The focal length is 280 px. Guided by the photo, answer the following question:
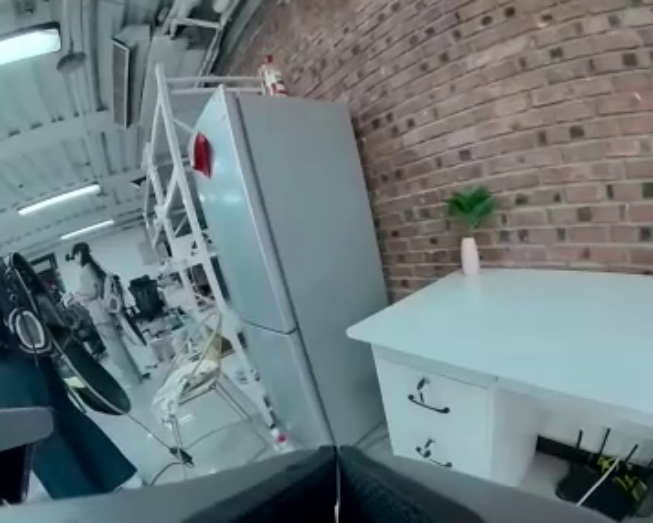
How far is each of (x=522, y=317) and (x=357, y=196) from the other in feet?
2.700

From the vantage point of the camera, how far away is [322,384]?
1.012 metres

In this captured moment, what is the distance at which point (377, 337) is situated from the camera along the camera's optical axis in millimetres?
599

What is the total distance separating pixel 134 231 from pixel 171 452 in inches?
149.69

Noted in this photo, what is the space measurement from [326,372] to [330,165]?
81.9cm

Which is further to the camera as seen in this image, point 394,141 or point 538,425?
point 394,141

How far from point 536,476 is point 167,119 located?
219.4cm

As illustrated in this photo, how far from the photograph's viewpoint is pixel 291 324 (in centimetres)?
94.1

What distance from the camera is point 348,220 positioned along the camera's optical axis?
1138mm

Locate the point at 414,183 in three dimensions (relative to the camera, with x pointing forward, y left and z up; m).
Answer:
(1.093, -0.351, 0.321)

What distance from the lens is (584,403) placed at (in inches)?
9.94

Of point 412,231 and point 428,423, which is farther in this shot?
point 412,231

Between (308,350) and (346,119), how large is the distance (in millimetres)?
970

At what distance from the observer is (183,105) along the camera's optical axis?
1.373 meters

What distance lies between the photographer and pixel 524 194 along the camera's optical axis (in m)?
0.774

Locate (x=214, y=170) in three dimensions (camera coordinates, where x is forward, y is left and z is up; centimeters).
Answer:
(100.7, 41.6, 34.8)

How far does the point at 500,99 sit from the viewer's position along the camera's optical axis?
75.7 centimetres

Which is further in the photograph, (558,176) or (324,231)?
(324,231)

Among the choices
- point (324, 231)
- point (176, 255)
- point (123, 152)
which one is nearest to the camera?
point (324, 231)

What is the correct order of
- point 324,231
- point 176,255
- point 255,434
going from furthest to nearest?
point 176,255, point 255,434, point 324,231

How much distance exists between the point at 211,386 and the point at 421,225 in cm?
117.6

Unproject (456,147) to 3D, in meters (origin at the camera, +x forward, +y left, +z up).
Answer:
(0.919, -0.453, 0.419)

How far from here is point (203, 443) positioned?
1328 millimetres
